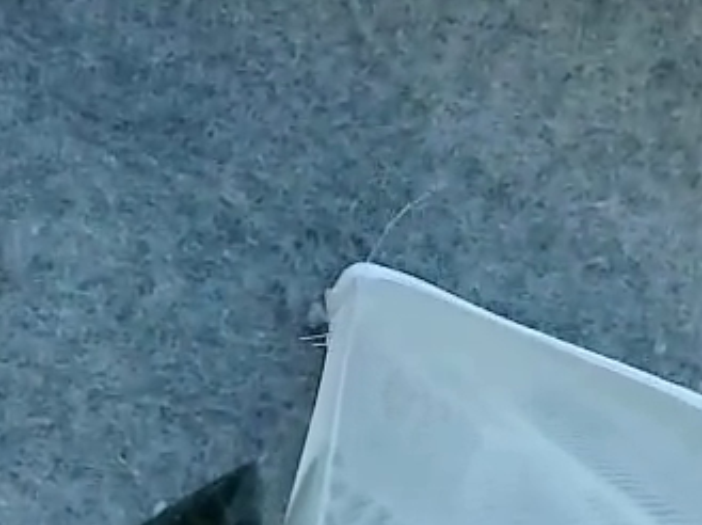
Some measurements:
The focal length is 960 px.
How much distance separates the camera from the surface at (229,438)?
Approximately 267 mm
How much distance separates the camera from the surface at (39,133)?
Approximately 271 mm
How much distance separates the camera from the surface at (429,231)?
Approximately 279 mm
